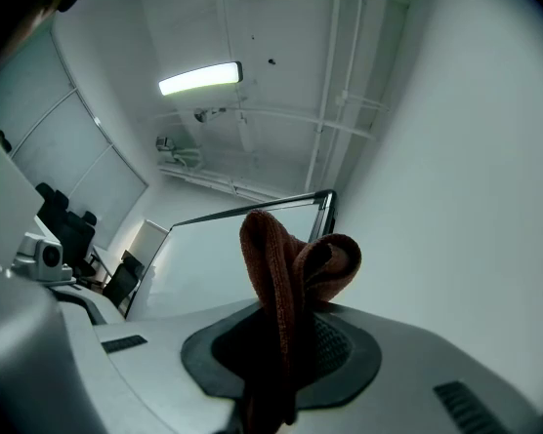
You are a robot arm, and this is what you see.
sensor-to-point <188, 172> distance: 2.63 metres.
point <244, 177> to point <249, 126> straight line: 0.90 metres.
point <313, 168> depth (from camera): 1.81 metres.
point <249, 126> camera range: 2.16 metres.
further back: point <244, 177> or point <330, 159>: Point <244, 177>.
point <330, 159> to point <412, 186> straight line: 1.44 metres.
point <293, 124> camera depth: 1.87 metres.
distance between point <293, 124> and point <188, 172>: 2.07 metres.
